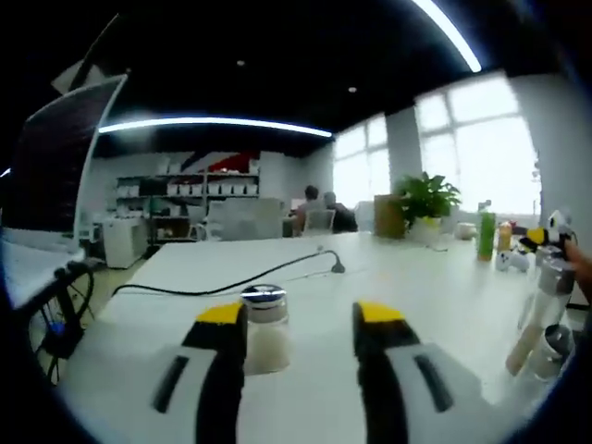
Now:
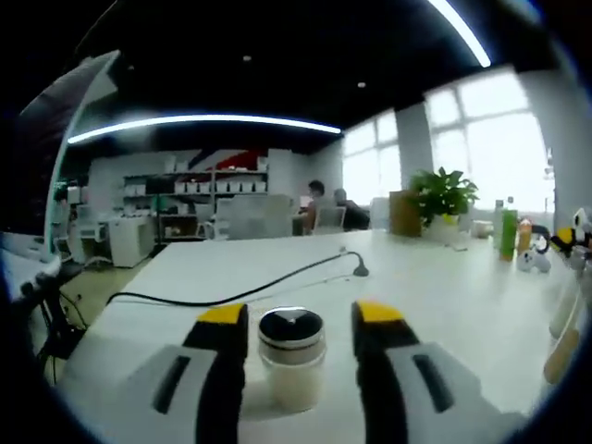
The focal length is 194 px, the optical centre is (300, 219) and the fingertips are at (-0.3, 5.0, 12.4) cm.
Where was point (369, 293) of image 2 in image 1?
[348, 289]
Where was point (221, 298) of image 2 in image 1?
[215, 288]
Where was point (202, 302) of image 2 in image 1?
[200, 292]
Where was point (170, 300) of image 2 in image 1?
[172, 290]
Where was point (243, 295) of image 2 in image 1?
[232, 286]
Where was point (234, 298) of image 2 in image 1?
[225, 288]
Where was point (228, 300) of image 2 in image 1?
[220, 289]
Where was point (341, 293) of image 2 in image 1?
[321, 288]
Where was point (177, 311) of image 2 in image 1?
[178, 299]
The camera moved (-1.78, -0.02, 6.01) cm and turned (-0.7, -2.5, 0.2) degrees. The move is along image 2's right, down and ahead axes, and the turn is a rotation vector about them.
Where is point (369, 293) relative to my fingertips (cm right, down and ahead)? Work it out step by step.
Same point in image 1: (348, 289)
Lens distortion: too large to triangulate
Depth ≈ 33.1 cm
Right of the camera ≈ 13.0 cm
Down from the camera ≈ 14.0 cm
From the fingertips = (right, down, depth) − fingertips = (13.0, 14.0, 33.1) − (-0.3, 5.0, 12.4) = (13.3, 9.0, 20.7) cm
Between the fingers? no
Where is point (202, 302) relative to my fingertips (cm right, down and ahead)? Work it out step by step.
Same point in image 1: (200, 292)
Lens distortion: too large to triangulate
Depth ≈ 26.8 cm
Right of the camera ≈ -16.3 cm
Down from the camera ≈ 13.8 cm
From the fingertips = (right, down, depth) − fingertips = (-16.3, 13.8, 26.8) − (-0.3, 5.0, 12.4) = (-16.0, 8.8, 14.4) cm
Between the fingers? no
